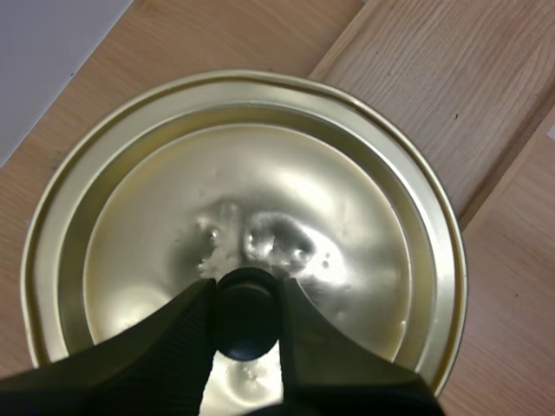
Seen from the camera, the spot at pixel column 399, row 55 lies at a depth of 254 mm.
In the depth comparison of the spot at pixel column 268, row 362 and the spot at pixel column 78, row 108, the closer one is the spot at pixel column 268, row 362.
Measured from the camera, the spot at pixel column 159, row 61 is 257 mm away.
Between the spot at pixel column 481, row 375 and the spot at pixel column 312, row 246, the one that lies farther from the camera is the spot at pixel column 481, row 375.
Seen from the camera, the spot at pixel column 238, row 201 lies at a depth of 139 mm.
The real-world distance between the spot at pixel column 399, row 55 and the spot at pixel column 312, row 246 is approximately 189 mm.
